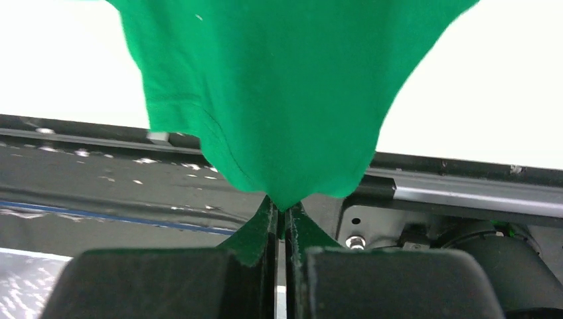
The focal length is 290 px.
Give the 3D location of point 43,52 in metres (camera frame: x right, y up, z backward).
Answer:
(-0.146, 0.068, -0.176)

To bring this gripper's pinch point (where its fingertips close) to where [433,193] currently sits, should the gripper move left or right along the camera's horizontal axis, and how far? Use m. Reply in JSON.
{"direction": "right", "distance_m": 0.102}

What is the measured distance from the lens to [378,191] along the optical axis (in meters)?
0.195

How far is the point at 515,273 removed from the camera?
156mm

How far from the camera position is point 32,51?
0.176 m

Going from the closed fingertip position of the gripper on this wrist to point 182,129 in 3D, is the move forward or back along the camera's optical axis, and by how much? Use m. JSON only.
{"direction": "forward", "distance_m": 0.030}

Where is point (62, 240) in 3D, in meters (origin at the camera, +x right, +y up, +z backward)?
(-0.195, -0.069, -0.255)

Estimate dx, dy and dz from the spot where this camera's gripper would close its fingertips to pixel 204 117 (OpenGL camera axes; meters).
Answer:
(-0.045, 0.046, -0.022)

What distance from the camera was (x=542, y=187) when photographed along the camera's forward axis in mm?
189

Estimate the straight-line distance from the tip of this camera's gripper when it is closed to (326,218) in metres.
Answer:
0.075

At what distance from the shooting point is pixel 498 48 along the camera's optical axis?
0.151 meters

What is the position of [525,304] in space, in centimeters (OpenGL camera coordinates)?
(12.3, -7.1, -14.2)

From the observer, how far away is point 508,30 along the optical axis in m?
0.147

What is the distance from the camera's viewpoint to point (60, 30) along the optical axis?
16.9 centimetres

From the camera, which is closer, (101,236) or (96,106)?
(96,106)

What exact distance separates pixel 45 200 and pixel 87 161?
0.212 feet

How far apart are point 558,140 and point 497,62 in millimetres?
68

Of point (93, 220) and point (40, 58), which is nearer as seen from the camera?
point (40, 58)

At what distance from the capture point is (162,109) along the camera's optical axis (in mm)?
173

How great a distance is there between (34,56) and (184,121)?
0.102m

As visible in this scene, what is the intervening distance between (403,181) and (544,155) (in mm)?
86

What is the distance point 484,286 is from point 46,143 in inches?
10.35

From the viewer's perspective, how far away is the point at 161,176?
210mm

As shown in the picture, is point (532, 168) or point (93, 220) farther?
point (93, 220)

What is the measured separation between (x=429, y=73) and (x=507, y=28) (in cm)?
4.2
